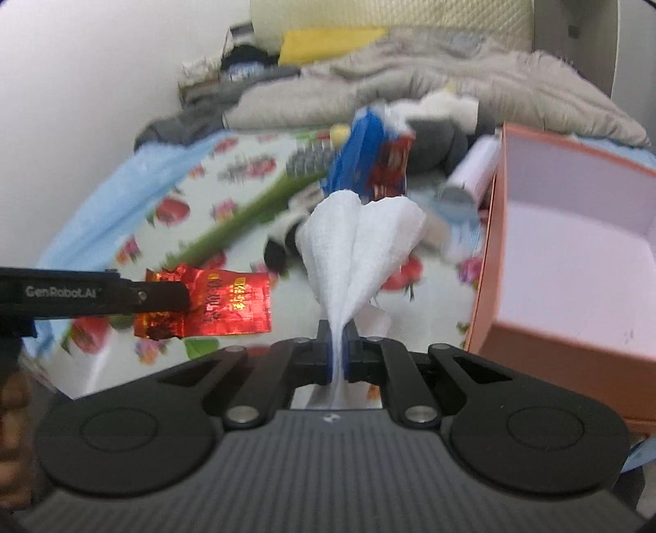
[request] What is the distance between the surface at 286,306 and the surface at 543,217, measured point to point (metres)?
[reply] 0.38 m
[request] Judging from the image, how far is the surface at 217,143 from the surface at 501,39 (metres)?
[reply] 1.82 m
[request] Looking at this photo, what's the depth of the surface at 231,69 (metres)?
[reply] 1.50 m
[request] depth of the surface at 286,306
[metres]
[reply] 0.33 m
